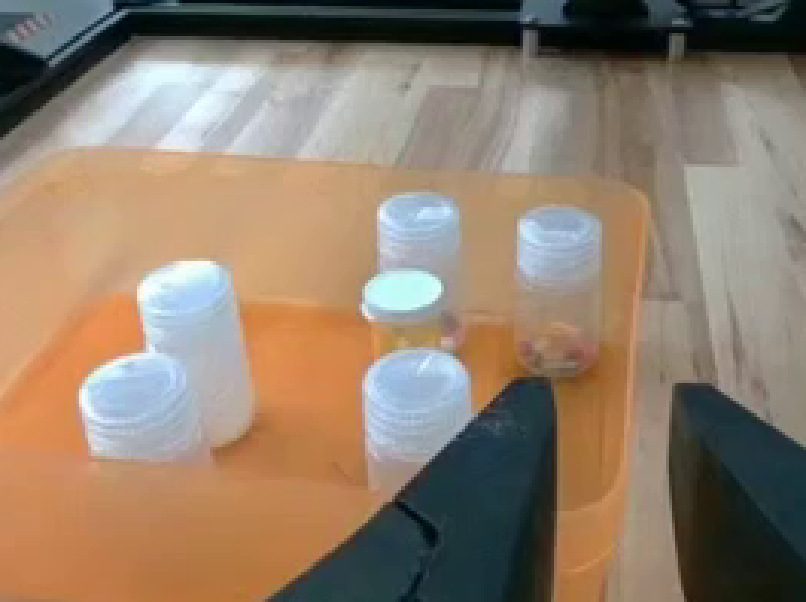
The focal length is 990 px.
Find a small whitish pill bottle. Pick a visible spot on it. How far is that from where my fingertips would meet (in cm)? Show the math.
Where the fingertips would meet: at (625, 436), depth ≈ 11.0 cm
Small whitish pill bottle: at (193, 314), depth ≈ 32.6 cm
Ahead = object depth - fingertip depth = 32.6 - 11.0 = 21.6 cm
Right of the fingertips ≈ -12.3 cm
Down from the fingertips ≈ -0.2 cm
Total distance = √(ahead² + right² + down²) = √(21.6² + (-12.3)² + (-0.2)²) = 24.9 cm
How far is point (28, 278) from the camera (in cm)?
39.7
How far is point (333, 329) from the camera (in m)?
0.42
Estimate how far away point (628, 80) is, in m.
0.68
